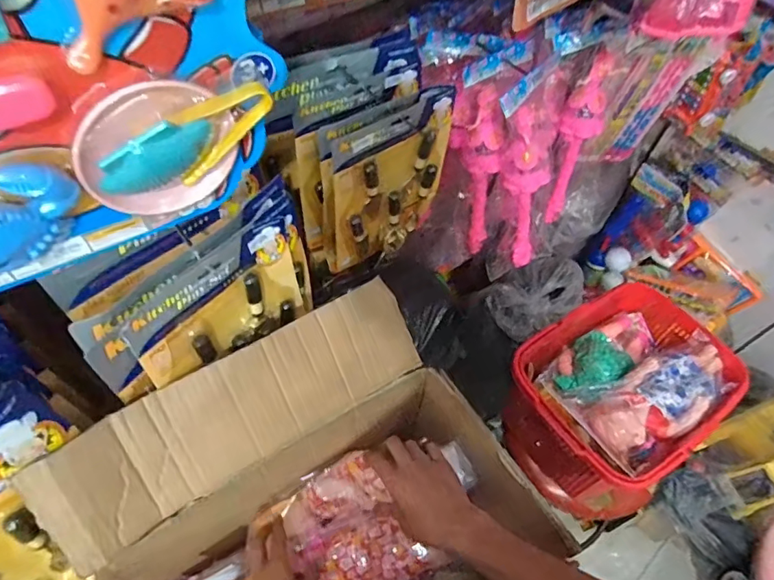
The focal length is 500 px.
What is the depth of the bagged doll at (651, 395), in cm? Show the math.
Edge pixels: (596, 443), (712, 344)
True span: about 27.6 cm
Span in pixels = sqrt((712 - 596)^2 + (443 - 344)^2) = 153 px
Depth = focal length * true span / span in pixels = 500 * 27.6 / 153 = 90.2 cm
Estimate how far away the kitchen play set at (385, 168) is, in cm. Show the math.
Edge pixels: (451, 87), (334, 272)
True span: about 32.7 cm
Span in pixels = sqrt((451 - 334)^2 + (272 - 87)^2) = 219 px
Depth = focal length * true span / span in pixels = 500 * 32.7 / 219 = 74.7 cm
